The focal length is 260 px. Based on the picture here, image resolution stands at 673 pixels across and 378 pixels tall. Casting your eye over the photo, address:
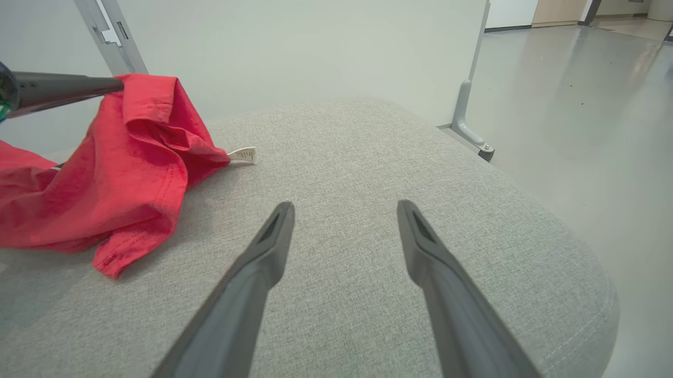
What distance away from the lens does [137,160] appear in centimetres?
20.2

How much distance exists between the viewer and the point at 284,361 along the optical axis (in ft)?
0.522

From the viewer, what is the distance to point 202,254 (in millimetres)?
209

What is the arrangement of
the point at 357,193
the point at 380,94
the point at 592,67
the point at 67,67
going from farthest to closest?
the point at 592,67 > the point at 380,94 > the point at 67,67 > the point at 357,193

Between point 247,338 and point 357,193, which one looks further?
point 357,193

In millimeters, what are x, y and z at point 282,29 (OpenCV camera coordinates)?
(-133, -404, 645)

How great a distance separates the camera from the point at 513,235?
228mm

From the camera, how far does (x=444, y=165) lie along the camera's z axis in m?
0.305

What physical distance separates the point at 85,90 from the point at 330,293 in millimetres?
247

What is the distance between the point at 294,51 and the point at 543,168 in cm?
97.5

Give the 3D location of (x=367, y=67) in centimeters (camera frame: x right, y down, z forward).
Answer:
(9.7, -36.6, 77.6)

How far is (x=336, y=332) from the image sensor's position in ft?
0.559

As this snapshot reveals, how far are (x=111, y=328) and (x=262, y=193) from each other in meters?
0.152

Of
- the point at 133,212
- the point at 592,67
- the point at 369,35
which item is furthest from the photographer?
the point at 592,67

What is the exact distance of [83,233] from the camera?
7.23 inches

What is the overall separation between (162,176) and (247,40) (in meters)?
0.566

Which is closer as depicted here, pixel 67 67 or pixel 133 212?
pixel 133 212

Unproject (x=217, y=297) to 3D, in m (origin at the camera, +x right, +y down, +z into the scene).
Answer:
(-0.029, 0.027, 0.063)

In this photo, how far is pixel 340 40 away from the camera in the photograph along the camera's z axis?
70.5 centimetres

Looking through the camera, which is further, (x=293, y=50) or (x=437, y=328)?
(x=293, y=50)

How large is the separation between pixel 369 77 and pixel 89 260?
2.568 ft

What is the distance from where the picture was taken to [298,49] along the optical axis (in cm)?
68.5

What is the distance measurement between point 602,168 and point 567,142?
0.198 m
